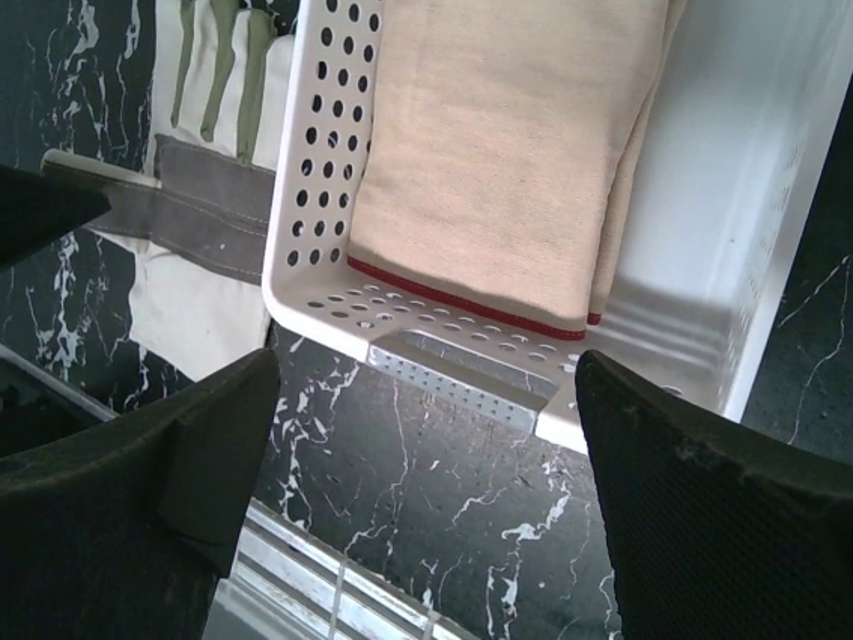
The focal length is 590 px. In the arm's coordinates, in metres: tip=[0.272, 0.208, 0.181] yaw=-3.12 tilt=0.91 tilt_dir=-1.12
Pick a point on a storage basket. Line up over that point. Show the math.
Storage basket: at (772, 30)
Where the gripper would land: (568, 314)
Gap right in the image ≈ 0.077 m
Gap up in the image ≈ 0.120 m
Image right, in the arm's axes = (cos(yaw), sin(yaw)) = (cos(-3.12), sin(-3.12)) = (-1.000, -0.022)
Image up, in the arm's axes = (-sin(yaw), cos(yaw)) = (0.022, -1.000)
Move = gap right · image right + gap up · image up = 0.077 · (-1.000, -0.022) + 0.120 · (0.022, -1.000) = (-0.074, -0.122) m
New position = tip + move = (0.272, 0.208) + (-0.074, -0.122) = (0.198, 0.086) m
Length of the move = √((-0.074)² + (-0.122)²) = 0.143 m
Lined up before moving (within 0.02 m)? 0.143 ≥ 0.02, so no
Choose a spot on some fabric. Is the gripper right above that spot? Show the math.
Fabric: at (524, 26)
Where the gripper would land: (568, 314)
Gap right in the image ≈ -0.018 m
Gap up in the image ≈ 0.124 m
Image right, in the arm's axes = (cos(yaw), sin(yaw)) = (cos(-3.12), sin(-3.12)) = (-1.000, -0.022)
Image up, in the arm's axes = (-sin(yaw), cos(yaw)) = (0.022, -1.000)
Move = gap right · image right + gap up · image up = -0.018 · (-1.000, -0.022) + 0.124 · (0.022, -1.000) = (0.021, -0.124) m
New position = tip + move = (0.272, 0.208) + (0.021, -0.124) = (0.293, 0.084) m
Length of the move = √(0.021² + (-0.124)²) = 0.126 m
Lined up (within 0.02 m)? 0.126 ≥ 0.02, so no
